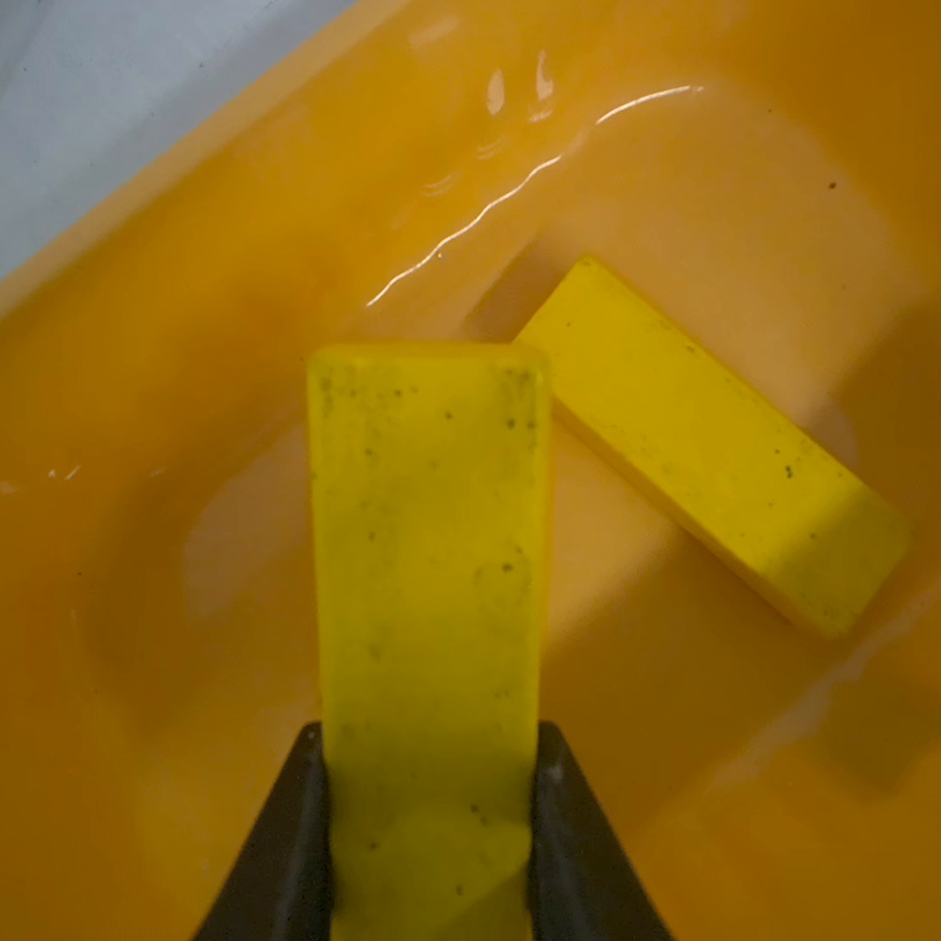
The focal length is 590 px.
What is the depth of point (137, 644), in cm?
14.0
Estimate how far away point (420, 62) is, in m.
0.103
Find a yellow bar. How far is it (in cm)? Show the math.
Location: (412, 843)
Opposite edges: (320, 642), (539, 642)
Span in the image = 539 - 320 = 219 px
Actual span: about 2.6 cm
Distance from the camera = focal length * actual span / span in the image = 590 * 2.6 / 219 = 7.0 cm
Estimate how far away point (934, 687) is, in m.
0.121
